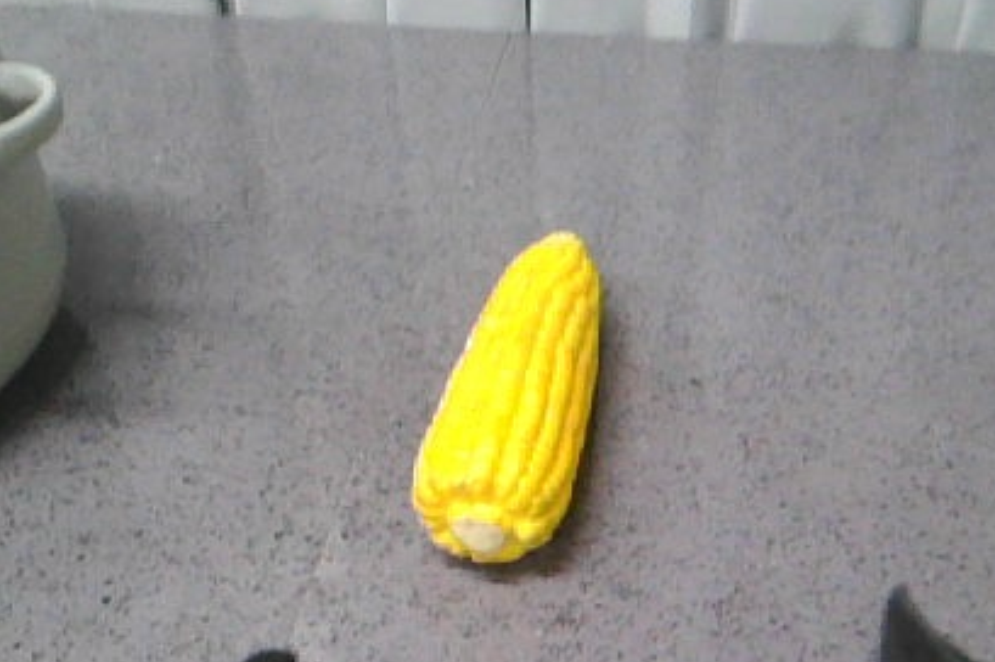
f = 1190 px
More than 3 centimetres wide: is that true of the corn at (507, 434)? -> yes
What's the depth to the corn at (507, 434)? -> 38.2 centimetres
